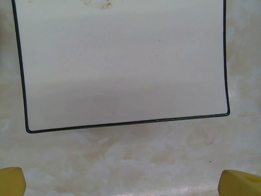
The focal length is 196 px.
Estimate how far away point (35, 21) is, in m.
0.200
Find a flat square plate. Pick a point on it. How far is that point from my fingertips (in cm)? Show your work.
Where the fingertips would meet: at (121, 178), depth ~ 9.4 cm
Flat square plate: at (123, 56), depth ~ 20.5 cm
Forward = object depth - fingertip depth = 20.5 - 9.4 = 11.1 cm
Right of the fingertips ~ 0.3 cm
Down from the fingertips ~ -8.8 cm
Total distance = sqrt(forward**2 + right**2 + down**2) = sqrt(11.1**2 + 0.3**2 + (-8.8)**2) = 14.2 cm
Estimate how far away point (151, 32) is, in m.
0.217
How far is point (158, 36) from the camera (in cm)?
21.5
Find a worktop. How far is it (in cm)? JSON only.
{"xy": [163, 160], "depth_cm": 25.4}
